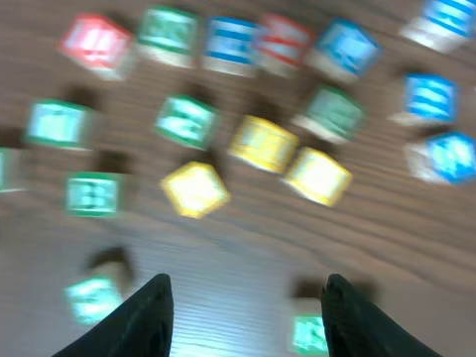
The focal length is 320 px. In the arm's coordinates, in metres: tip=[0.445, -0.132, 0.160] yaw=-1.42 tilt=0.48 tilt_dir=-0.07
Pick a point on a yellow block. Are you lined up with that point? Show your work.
Yellow block: at (264, 144)
Spot straight below the gripper: (219, 221)
Error right in the image ≈ 0.029 m
Error up in the image ≈ 0.060 m
Image right, in the arm's axes = (cos(yaw), sin(yaw)) = (cos(-1.42), sin(-1.42)) = (0.150, -0.989)
Image up, in the arm's axes = (-sin(yaw), cos(yaw)) = (0.989, 0.150)
Move = error right · image right + error up · image up = 0.029 · (0.150, -0.989) + 0.060 · (0.989, 0.150) = (0.064, -0.020) m
Target = tip + move = (0.445, -0.132) + (0.064, -0.020) = (0.509, -0.152) m
Length of the move = √(0.064² + (-0.020)²) = 0.067 m
Lined up (within 0.02 m)? 0.067 ≥ 0.02, so no
